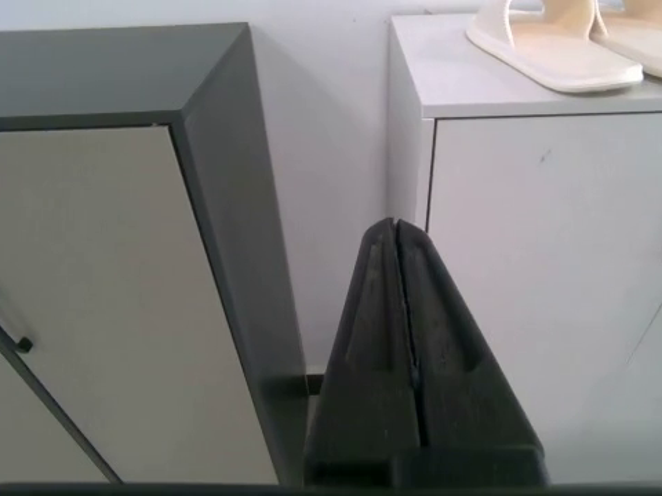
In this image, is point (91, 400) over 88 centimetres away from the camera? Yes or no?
no
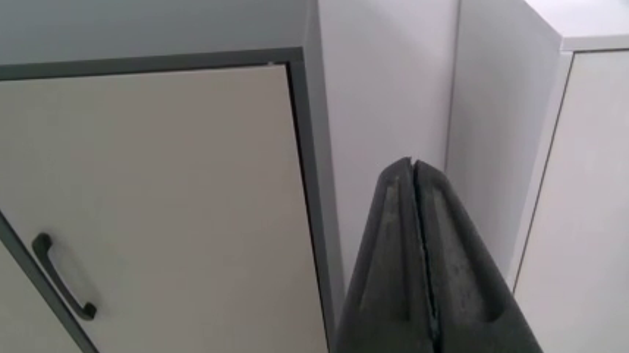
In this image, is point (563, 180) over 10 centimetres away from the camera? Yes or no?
yes
